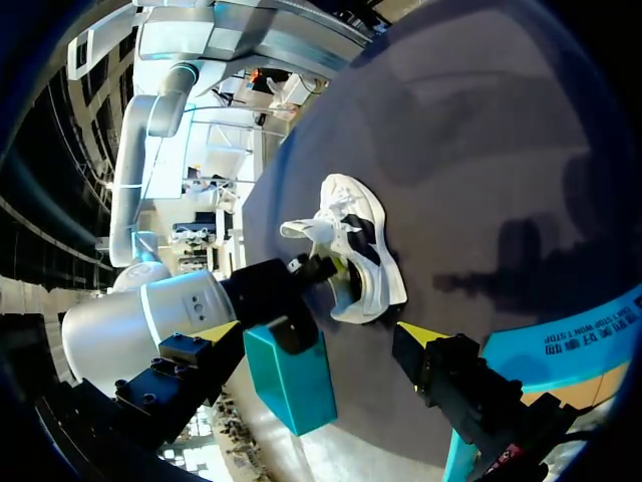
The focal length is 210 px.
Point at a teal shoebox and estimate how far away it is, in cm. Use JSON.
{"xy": [293, 384], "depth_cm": 44.3}
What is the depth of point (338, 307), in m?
0.32
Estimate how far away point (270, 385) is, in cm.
72.9
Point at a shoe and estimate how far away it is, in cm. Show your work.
Position in the image: (346, 228)
Endpoints: (320, 201), (387, 310)
Size in the image = √((387 − 320)² + (310 − 201)²) = 128 px
Actual size ≈ 21.1 cm
Distance = focal length × actual size / size in the image = 210 × 21.1 / 128 = 34.6 cm
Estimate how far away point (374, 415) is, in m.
0.36
